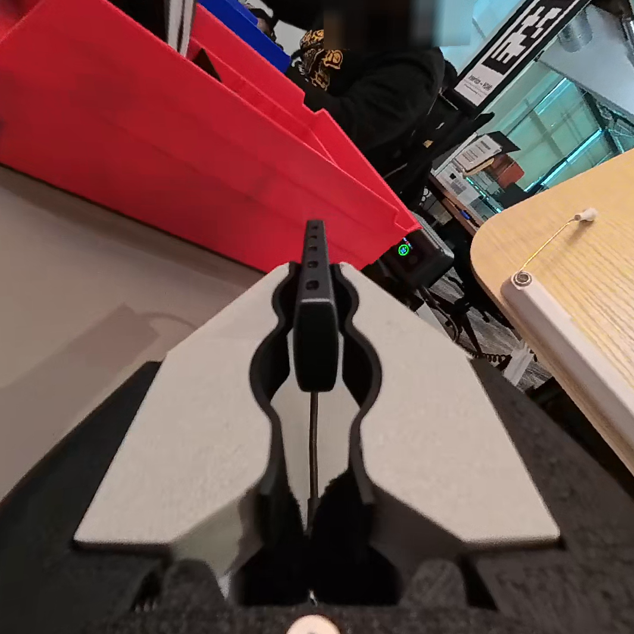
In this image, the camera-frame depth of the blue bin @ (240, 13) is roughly 774 mm.
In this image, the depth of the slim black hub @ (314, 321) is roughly 101 mm.
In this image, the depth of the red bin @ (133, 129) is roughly 255 mm.
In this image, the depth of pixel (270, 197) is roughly 319 mm.
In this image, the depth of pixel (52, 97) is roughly 231 mm.
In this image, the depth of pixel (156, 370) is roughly 93 mm.
